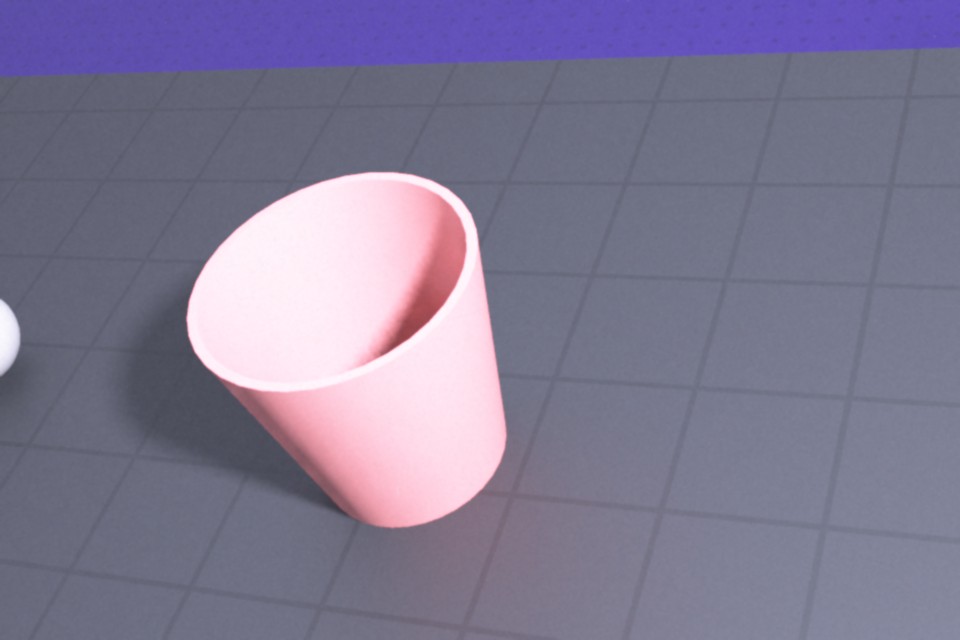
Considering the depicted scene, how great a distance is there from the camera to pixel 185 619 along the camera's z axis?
456 millimetres

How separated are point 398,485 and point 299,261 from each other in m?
0.081

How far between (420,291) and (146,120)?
0.253 metres

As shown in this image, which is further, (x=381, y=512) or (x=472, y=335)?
(x=381, y=512)

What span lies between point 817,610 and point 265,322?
0.191 metres

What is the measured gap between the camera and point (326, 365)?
0.482m

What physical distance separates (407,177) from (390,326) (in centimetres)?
6.1

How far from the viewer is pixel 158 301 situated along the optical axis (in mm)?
572

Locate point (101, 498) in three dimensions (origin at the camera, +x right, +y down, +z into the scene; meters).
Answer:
(-0.133, 0.063, 0.504)

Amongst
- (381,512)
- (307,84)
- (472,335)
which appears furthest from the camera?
(307,84)

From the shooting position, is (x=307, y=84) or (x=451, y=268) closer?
(x=451, y=268)

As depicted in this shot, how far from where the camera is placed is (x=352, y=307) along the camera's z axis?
1.570ft

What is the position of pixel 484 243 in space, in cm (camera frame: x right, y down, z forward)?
(0.2, -2.9, 54.3)

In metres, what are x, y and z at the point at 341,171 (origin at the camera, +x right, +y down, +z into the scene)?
(-0.058, -0.062, 0.599)

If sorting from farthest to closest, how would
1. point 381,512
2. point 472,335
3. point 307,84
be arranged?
point 307,84, point 381,512, point 472,335

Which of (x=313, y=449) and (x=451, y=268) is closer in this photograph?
(x=313, y=449)

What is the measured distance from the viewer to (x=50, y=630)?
468 mm

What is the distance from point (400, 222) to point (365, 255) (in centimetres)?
1.9

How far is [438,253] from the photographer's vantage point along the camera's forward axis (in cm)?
45.5

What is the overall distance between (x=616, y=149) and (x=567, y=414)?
0.438 ft

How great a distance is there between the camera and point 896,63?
550 millimetres

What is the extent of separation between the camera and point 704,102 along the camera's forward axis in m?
0.565

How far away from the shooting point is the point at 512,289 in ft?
1.709
